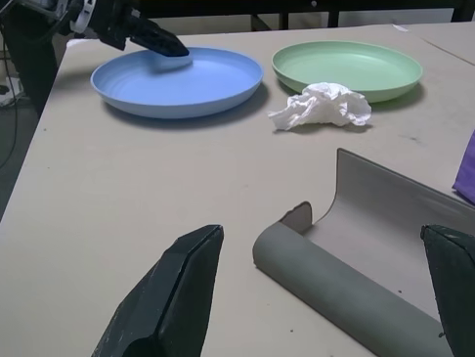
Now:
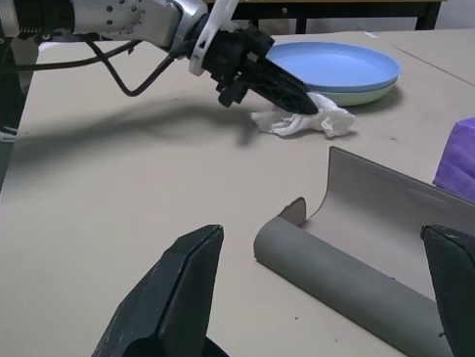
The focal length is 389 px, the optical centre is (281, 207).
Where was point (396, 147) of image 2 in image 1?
[416, 148]
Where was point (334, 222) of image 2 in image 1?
[342, 228]
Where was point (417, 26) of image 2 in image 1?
[453, 18]
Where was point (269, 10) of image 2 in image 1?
[299, 3]
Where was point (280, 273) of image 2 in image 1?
[280, 281]
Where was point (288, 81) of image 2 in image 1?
moved
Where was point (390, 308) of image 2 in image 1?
[391, 326]
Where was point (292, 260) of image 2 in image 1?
[291, 269]
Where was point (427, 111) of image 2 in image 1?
[454, 109]
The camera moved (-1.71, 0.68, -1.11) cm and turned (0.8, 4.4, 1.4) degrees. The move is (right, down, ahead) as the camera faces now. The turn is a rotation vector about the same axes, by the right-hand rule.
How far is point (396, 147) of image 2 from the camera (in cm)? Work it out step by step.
Same point in image 1: (416, 148)
Lens distortion: small
Corrected for the turn = (416, 148) rotated by (-0.8, -4.4, -1.4) degrees = (382, 152)
Disparity in x = 382 - 396 = -14 px
Pixels from centre = 382 - 281 = 101 px
Depth = (focal length * move right - pixels from centre * move ahead) / disparity = (389 * (-1.71) - 101 * (-1.11)) / (-14) = (-665.19 - (-112.11)) / (-14) = -553.08 / (-14) = 39.5 cm
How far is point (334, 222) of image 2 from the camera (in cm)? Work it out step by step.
Same point in image 1: (342, 228)
Lens distortion: small
Corrected for the turn = (342, 228) rotated by (-0.8, -4.4, -1.4) degrees = (312, 232)
Disparity in x = 312 - 334 = -22 px
Pixels from centre = 312 - 281 = 31 px
Depth = (focal length * move right - pixels from centre * move ahead) / disparity = (389 * (-1.71) - 31 * (-1.11)) / (-22) = (-665.19 - (-34.41)) / (-22) = -630.78 / (-22) = 28.7 cm
